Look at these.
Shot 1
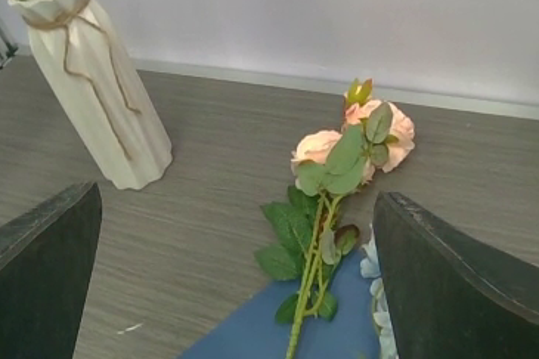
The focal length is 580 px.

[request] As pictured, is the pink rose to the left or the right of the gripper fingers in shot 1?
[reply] Right.
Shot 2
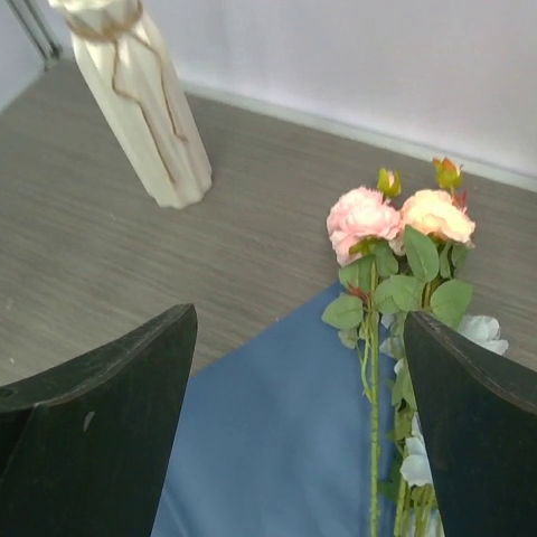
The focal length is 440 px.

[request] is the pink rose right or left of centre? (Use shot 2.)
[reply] Right.
